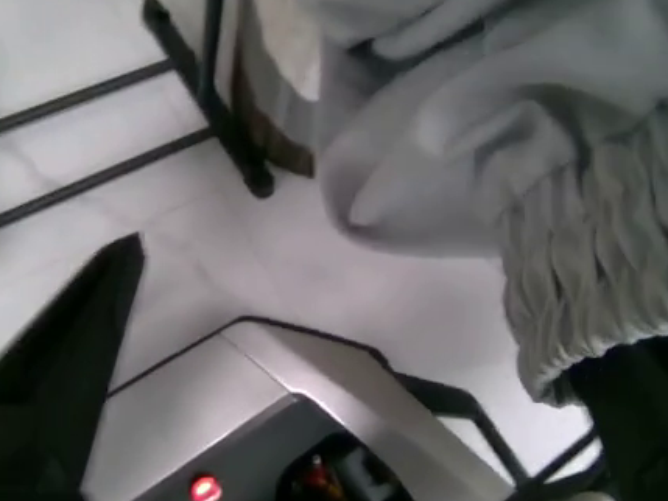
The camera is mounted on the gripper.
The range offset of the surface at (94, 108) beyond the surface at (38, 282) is 4 in.
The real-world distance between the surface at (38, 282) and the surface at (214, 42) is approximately 17 in.
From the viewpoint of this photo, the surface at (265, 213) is 32 in away.
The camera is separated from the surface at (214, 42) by 28 in.
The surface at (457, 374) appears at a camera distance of 33 in.
